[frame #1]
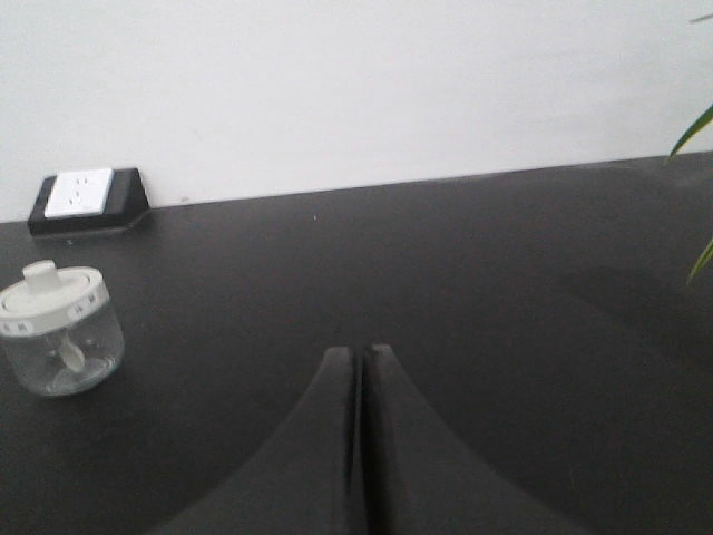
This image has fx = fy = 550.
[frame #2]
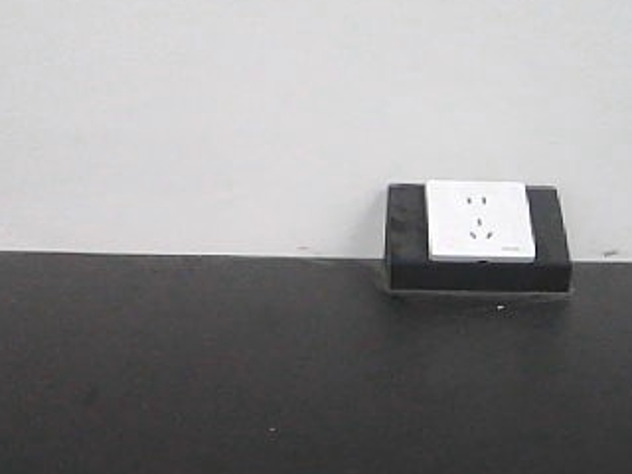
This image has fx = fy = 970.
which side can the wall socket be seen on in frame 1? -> left
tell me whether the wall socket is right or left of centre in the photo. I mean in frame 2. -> right
